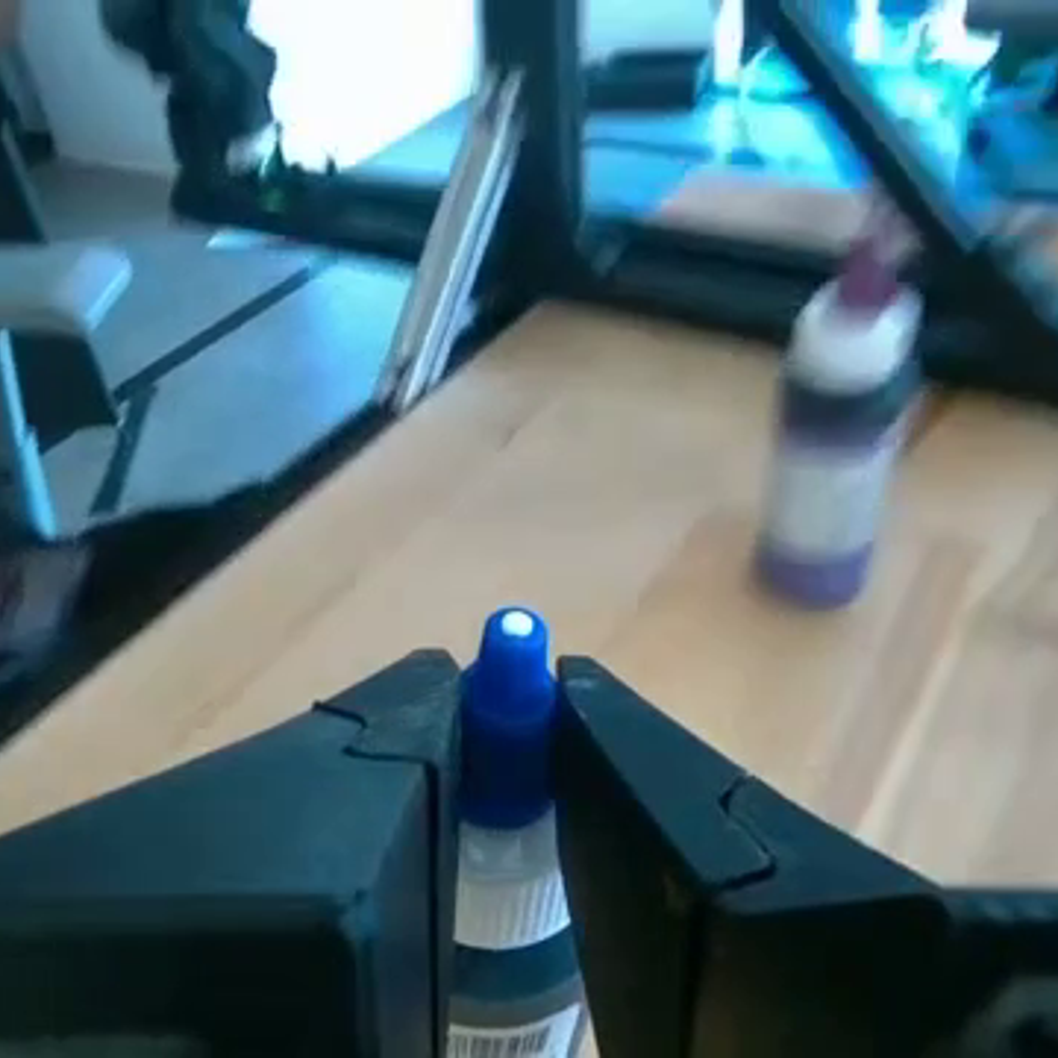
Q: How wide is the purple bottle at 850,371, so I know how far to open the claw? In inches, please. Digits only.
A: 1.4
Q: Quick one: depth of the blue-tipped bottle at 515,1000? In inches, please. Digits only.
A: 4.3
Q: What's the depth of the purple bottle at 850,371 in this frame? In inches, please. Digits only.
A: 9.9
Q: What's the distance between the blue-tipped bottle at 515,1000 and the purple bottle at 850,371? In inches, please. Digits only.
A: 7.9
